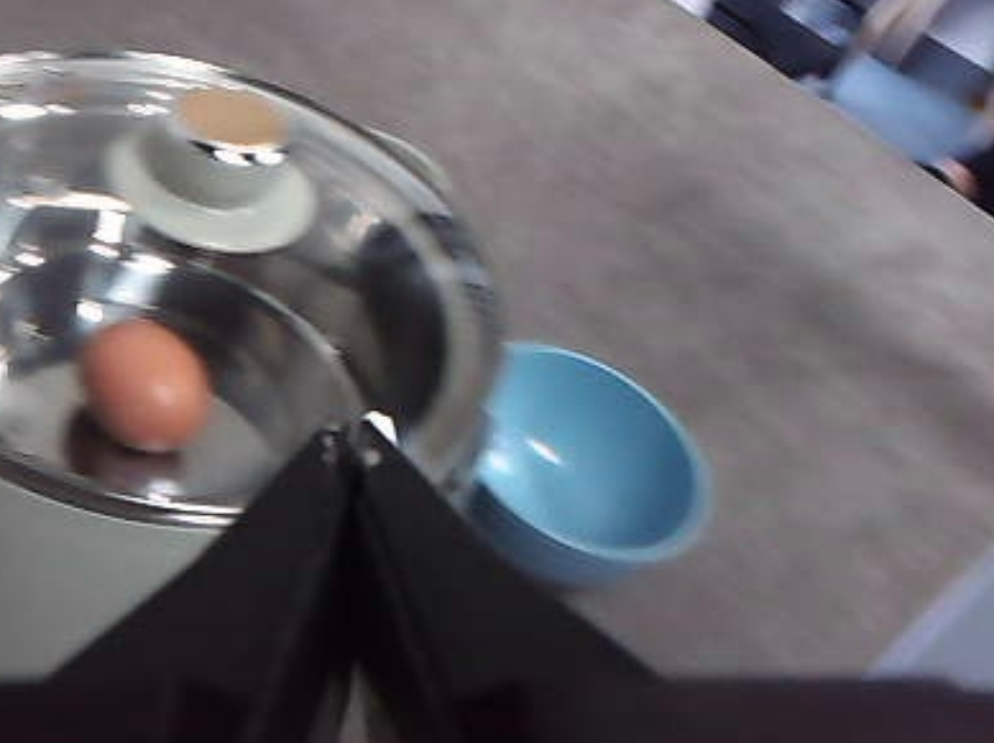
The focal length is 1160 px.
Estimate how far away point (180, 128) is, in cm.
36.5
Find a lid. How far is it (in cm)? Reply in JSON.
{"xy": [49, 197], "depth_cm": 46.3}
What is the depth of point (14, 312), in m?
0.471
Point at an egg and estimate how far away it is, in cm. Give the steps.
Pixel: (144, 381)
Edges: (95, 336), (194, 435)
Size in pixels = √((194 − 95)² + (435 − 336)²) = 140 px
Real size ≈ 5.3 cm
Depth = focal length × real size / size in pixels = 1160 × 5.3 / 140 = 43.9 cm
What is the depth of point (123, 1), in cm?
80.4
